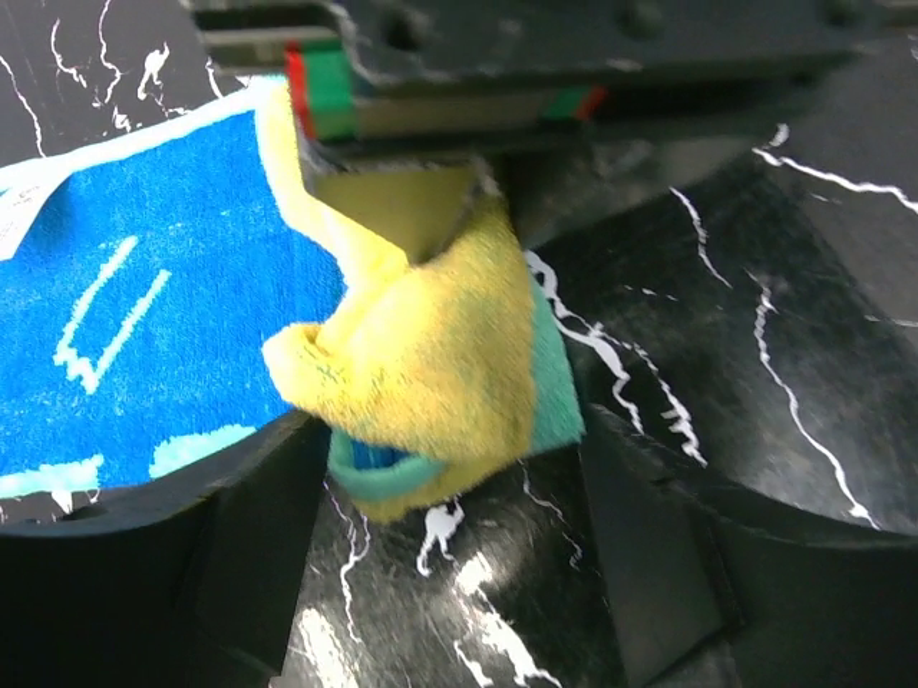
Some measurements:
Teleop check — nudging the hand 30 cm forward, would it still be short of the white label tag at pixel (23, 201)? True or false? False.
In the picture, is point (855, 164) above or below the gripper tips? Above.
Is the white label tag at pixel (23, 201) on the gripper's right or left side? Left.
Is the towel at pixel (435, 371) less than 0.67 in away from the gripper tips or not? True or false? False.
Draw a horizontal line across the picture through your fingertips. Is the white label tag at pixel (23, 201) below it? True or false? False.
